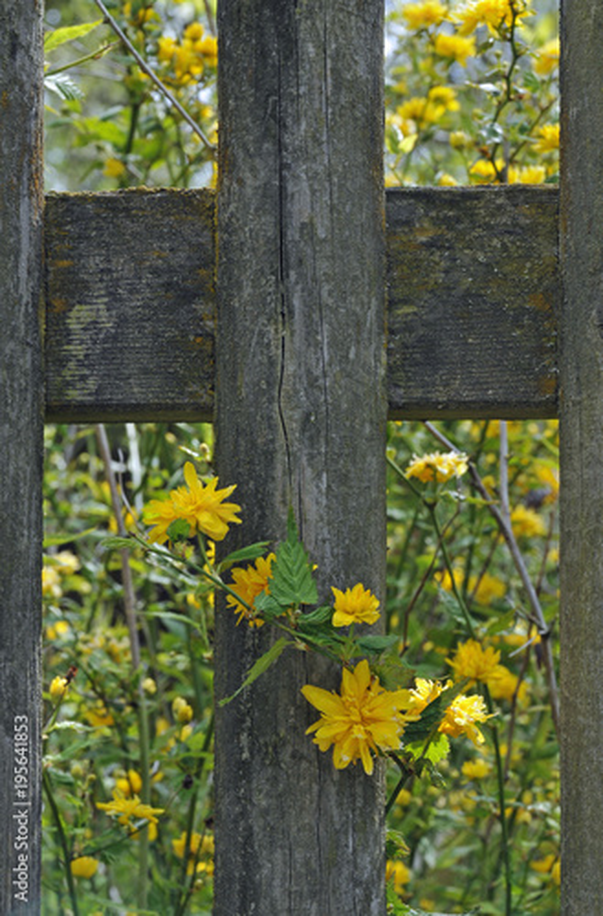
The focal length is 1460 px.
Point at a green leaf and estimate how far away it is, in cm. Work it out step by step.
Position in the image: (292, 572)
Endpoints: (290, 510), (294, 603)
Span in the image = sqrt((294 - 290)**2 + (603 - 510)**2) = 93 px
Actual span ~ 3.7 cm
Depth = focal length * actual span / span in the image = 1460 * 3.7 / 93 = 58.1 cm
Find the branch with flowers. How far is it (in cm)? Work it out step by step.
Position in the image: (314, 627)
Endpoints: (167, 499), (446, 752)
Span in the image = sqrt((446 - 167)**2 + (752 - 499)**2) = 377 px
Actual span ~ 15.1 cm
Depth = focal length * actual span / span in the image = 1460 * 15.1 / 377 = 58.5 cm
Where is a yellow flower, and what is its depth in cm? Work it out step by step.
Position in the image: (358, 717)
Endpoints: (341, 768), (367, 662)
Span in the image = sqrt((367 - 341)**2 + (768 - 662)**2) = 109 px
Actual span ~ 4.4 cm
Depth = focal length * actual span / span in the image = 1460 * 4.4 / 109 = 58.9 cm
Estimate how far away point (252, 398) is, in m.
0.616
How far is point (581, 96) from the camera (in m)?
0.627
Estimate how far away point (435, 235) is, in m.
0.625
